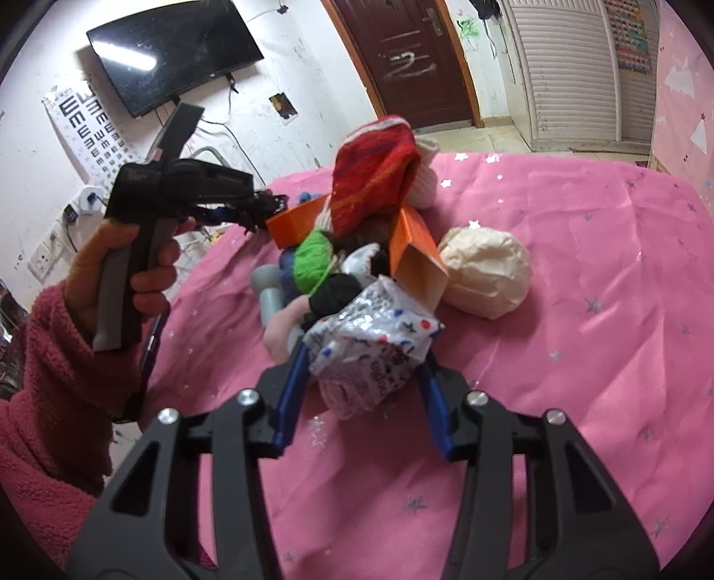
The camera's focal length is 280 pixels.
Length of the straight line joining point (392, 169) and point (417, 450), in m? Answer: around 0.150 m
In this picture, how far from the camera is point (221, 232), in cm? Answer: around 92.6 cm
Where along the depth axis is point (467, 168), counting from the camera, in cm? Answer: around 23.5 cm
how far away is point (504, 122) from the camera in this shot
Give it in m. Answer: around 1.831 m
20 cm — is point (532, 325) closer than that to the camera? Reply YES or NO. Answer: YES
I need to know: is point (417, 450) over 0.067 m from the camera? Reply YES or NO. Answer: YES
